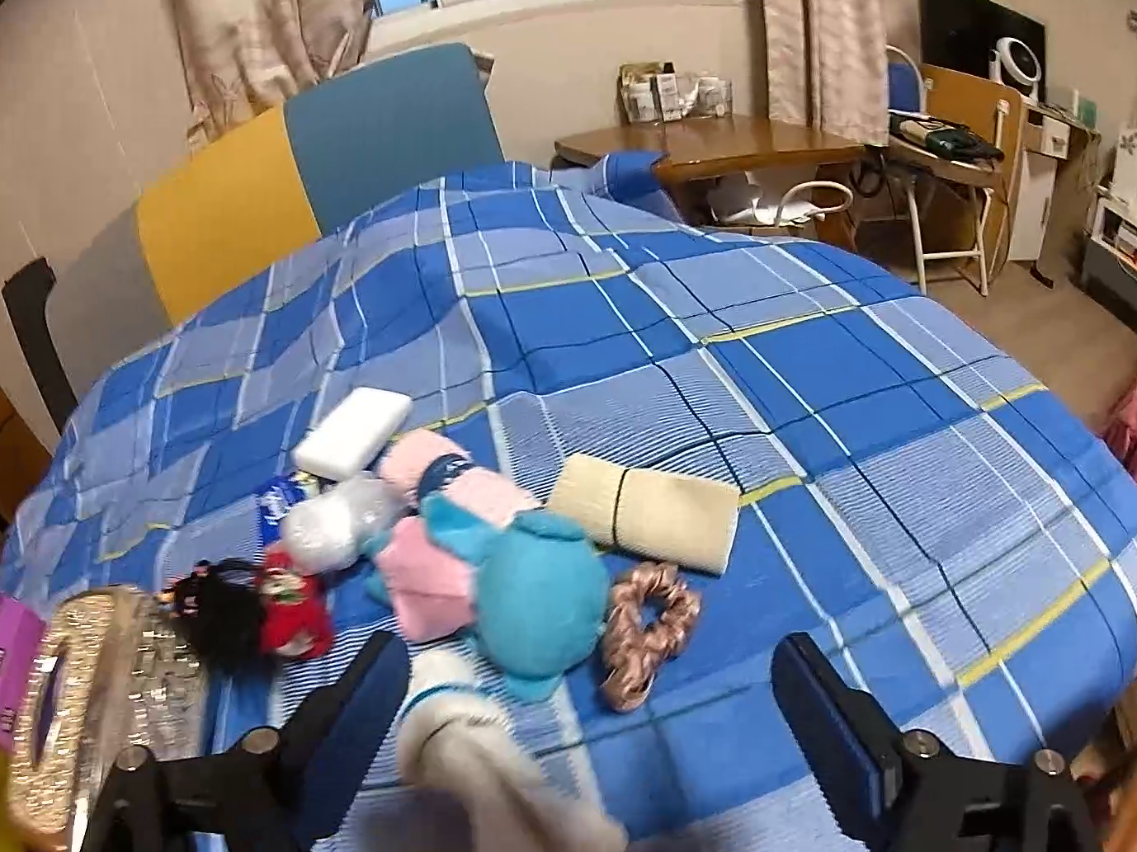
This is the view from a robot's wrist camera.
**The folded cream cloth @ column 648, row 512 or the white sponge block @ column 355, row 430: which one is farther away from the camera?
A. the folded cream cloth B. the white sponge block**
B

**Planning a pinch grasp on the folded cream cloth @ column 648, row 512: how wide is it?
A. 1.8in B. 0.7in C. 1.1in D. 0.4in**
A

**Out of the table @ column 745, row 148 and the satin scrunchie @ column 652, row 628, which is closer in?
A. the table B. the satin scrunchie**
B

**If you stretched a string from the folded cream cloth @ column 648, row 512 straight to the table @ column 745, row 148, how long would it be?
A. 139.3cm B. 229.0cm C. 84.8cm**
C

